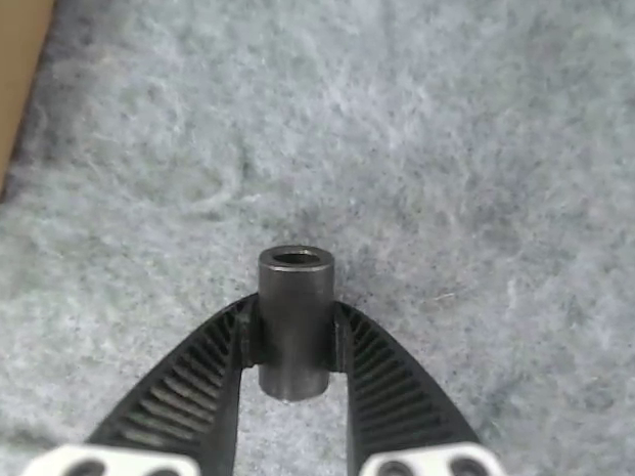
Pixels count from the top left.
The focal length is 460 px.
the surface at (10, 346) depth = 5.2in
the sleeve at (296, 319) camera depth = 4.4in
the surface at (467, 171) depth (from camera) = 4.8in
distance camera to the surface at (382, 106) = 4.7in
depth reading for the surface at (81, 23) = 4.6in
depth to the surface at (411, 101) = 4.7in
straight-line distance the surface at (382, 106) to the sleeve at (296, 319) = 2.3in
